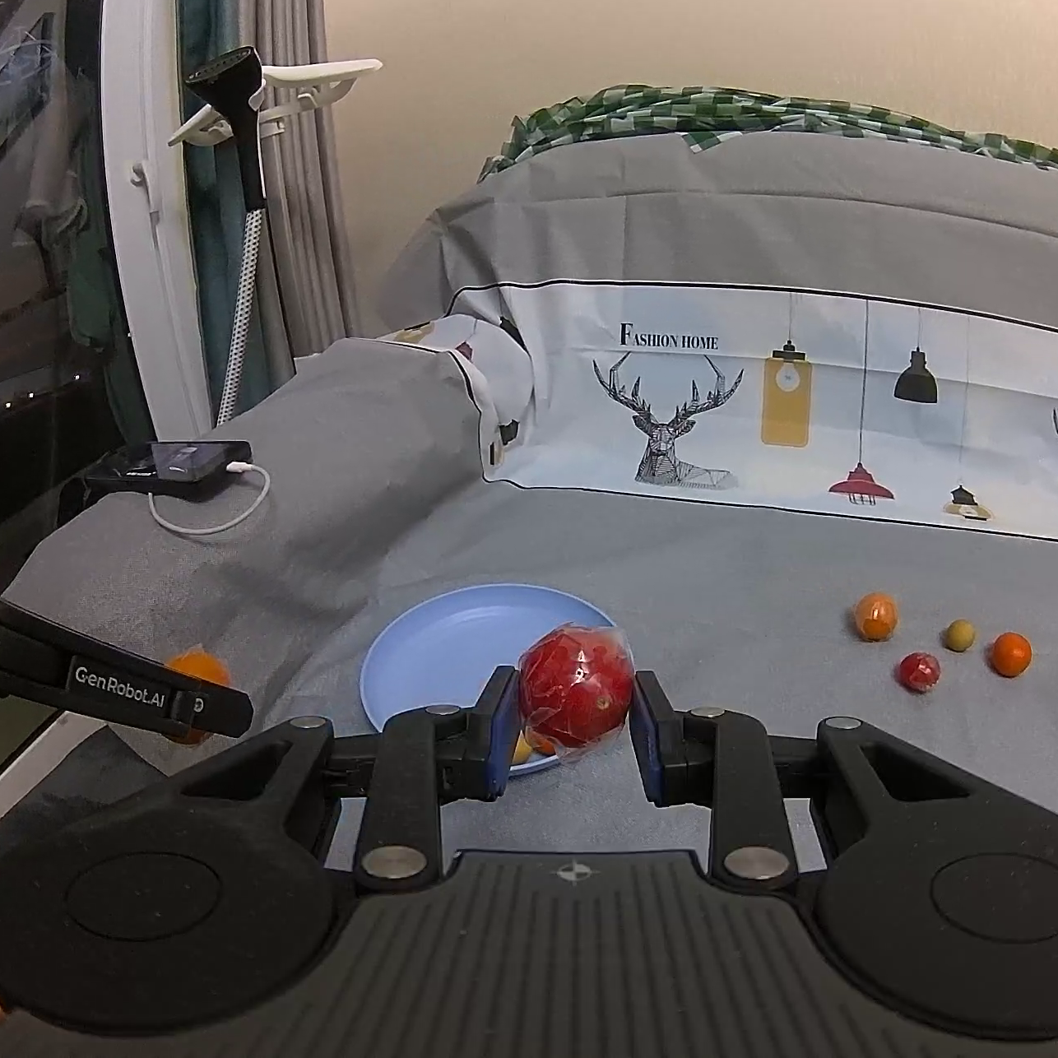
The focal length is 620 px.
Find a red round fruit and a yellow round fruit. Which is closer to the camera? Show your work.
Red round fruit: pixel (576, 677), depth ≈ 13.0 cm
Yellow round fruit: pixel (960, 633), depth ≈ 44.2 cm
Depths: 13.0 < 44.2
Closer to the camera: red round fruit
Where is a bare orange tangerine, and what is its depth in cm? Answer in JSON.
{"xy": [873, 614], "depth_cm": 46.0}
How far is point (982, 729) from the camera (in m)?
0.370
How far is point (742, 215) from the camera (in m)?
0.678
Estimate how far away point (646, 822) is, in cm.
34.4
